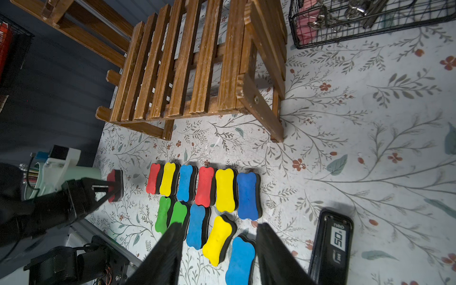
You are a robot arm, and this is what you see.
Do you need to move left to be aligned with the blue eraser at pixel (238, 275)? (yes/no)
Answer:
No
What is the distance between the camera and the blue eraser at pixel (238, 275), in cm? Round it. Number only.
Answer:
25
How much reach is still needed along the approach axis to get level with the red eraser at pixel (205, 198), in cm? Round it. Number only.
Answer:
17
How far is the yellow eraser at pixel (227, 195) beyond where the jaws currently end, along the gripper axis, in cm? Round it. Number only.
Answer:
16
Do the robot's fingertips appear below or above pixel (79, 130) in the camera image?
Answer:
Below
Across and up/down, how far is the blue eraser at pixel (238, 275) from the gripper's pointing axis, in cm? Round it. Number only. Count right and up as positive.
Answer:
3, -20
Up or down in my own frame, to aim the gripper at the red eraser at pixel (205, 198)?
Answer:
down
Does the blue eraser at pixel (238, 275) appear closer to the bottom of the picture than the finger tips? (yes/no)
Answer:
Yes
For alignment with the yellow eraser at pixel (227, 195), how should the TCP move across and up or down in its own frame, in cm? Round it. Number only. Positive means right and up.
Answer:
1, -13
